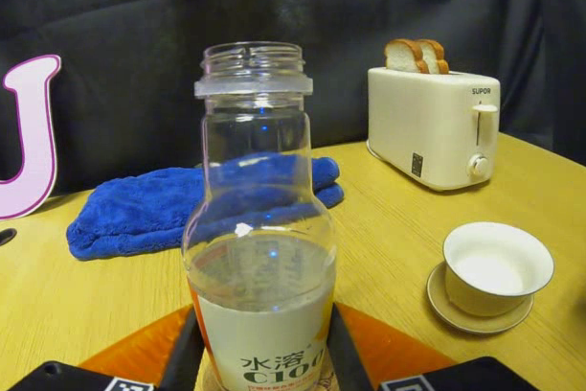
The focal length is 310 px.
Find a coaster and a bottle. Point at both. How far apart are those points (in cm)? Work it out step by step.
Coaster: at (478, 325), depth ~ 14.4 cm
Bottle: at (260, 229), depth ~ 9.0 cm
Difference across the image ~ 16.9 cm
Depth difference = 14.4 - 9.0 = 5.4 cm
Total distance = sqrt(difference across the image**2 + depth difference**2) = sqrt(16.9**2 + 5.4**2) = 17.7 cm
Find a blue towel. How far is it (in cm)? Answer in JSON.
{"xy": [137, 210], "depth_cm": 33.8}
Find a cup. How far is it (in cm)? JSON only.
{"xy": [499, 261], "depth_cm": 17.1}
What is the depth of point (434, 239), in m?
0.262
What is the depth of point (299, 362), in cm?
10.0
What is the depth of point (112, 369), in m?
0.071
